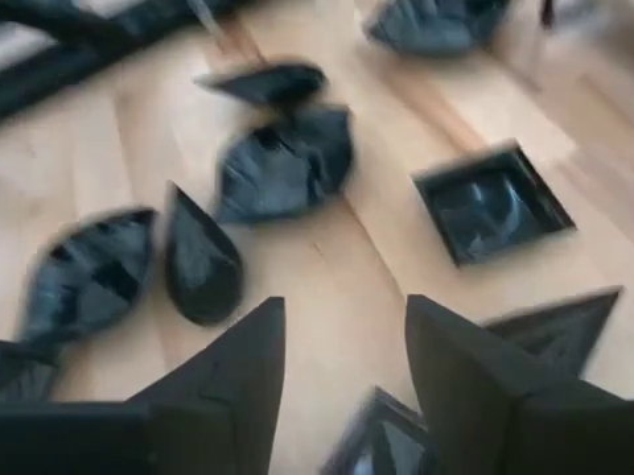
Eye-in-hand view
What's the camera depth reading for pixel <56, 123>? A rough figure will do. -> Roughly 394 mm
need distance pixel <105, 358> to pixel <618, 253>
A rough figure will do. -> Roughly 288 mm
Compare pixel <618, 253> with pixel <171, 165>: which one is closer to the camera? -> Pixel <618, 253>
How far is pixel <153, 186> from me, looking through this camera? A rough figure will do. -> Roughly 320 mm
Estimate depth: pixel <167, 133>. A rough figure will do. -> Roughly 347 mm
Which is closest to the camera between pixel <292, 100> and pixel <105, 358>? -> Pixel <105, 358>
Say how far pixel <167, 133> is from pixel <292, 100>. A rough figure will do. -> Roughly 107 mm
